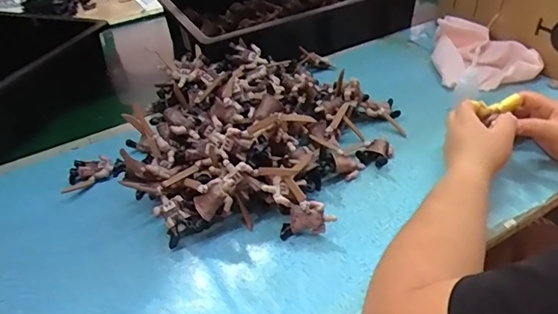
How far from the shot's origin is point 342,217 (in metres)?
0.53

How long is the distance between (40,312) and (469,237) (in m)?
0.41

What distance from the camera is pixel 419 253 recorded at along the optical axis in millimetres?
396

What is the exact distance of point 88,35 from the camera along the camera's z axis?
0.78 m

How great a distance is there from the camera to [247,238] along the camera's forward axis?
51.4 centimetres

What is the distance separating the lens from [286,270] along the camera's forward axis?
47.5 cm

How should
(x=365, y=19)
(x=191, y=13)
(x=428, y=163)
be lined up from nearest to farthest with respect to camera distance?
(x=428, y=163) → (x=365, y=19) → (x=191, y=13)

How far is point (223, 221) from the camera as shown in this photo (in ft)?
1.76

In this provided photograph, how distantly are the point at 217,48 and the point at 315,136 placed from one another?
0.21m

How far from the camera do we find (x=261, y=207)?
1.800ft

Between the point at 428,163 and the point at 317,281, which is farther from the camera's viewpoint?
the point at 428,163

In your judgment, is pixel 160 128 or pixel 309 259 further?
pixel 160 128

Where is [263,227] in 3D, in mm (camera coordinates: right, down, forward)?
(-17, 80, 526)

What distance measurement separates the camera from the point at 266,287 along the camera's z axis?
459mm

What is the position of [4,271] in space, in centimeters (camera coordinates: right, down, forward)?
(-29.8, 12.5, 50.5)

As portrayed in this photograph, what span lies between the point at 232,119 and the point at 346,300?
0.818 feet

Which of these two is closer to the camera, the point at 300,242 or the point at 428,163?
the point at 300,242

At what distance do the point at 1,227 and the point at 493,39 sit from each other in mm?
776

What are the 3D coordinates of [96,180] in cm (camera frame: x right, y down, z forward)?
(-23.5, 3.0, 59.9)

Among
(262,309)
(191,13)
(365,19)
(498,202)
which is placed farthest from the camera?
(191,13)

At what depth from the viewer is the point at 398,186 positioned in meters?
0.57

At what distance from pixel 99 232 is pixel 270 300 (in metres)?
0.23

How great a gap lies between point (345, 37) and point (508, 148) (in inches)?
15.16
